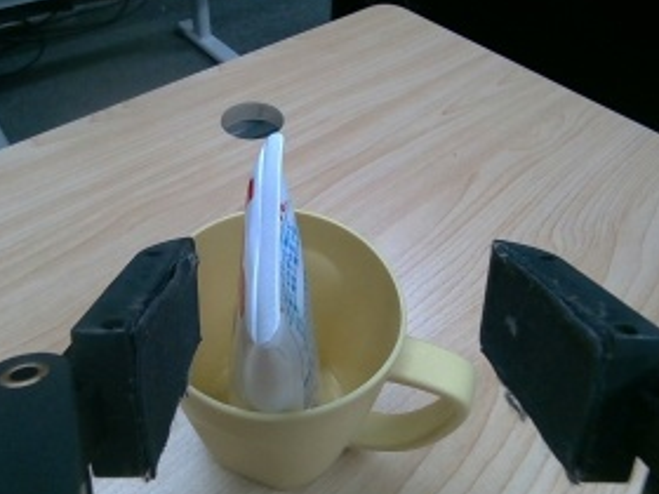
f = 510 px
Compute the depth of the white sachet near x=269, y=283 in camera coordinates. Use cm. Digits only.

10.6

If I'm looking through this camera, how far away is point x=57, y=15, in cm? Digits only.

178.0

how far apart the white sachet near x=269, y=283 and the yellow mug near x=363, y=321
Use cm. Digits only.

10.8

Is the yellow mug near x=363, y=321 nearer the camera than point x=591, y=316 is? Reply YES or NO.

NO

Point x=495, y=142 and point x=234, y=50: distance, in cm? Digits only.

152.9

Point x=234, y=50 — depth, in cm? Digits only.

173.9

Could you estimate how far point x=260, y=403 is from the camera, in cm? Digits only.

14.8

What's the range from the camera to point x=495, y=142, in cm? Digits only.

40.7

